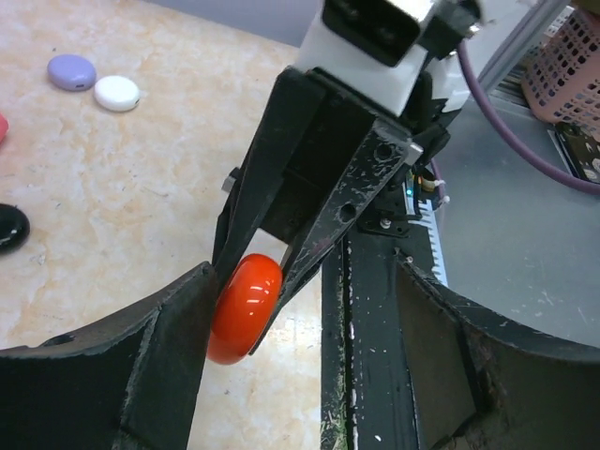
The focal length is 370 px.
Of the pair the point at (112,422) and the point at (442,141), the one farther out is the point at (442,141).
Between the point at (78,101) and the point at (499,402), the one lying at greater depth is the point at (78,101).
From the camera's viewpoint, the farther of the point at (304,113) and the point at (473,394) is the point at (304,113).
The point at (182,30) appears at a camera distance of 55.3cm.
